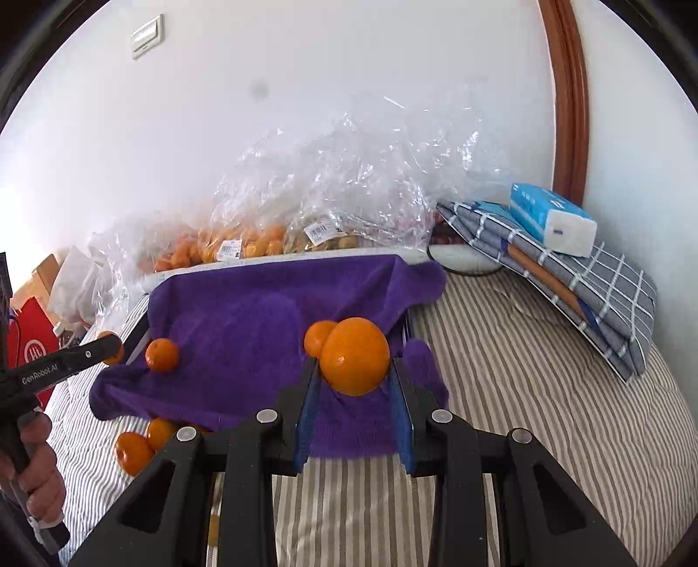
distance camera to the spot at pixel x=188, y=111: 0.337 m
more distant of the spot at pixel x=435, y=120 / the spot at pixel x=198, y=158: the spot at pixel x=198, y=158
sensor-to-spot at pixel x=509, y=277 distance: 0.308 m
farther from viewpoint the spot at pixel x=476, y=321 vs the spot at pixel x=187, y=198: the spot at pixel x=187, y=198
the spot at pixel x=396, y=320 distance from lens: 0.233 m
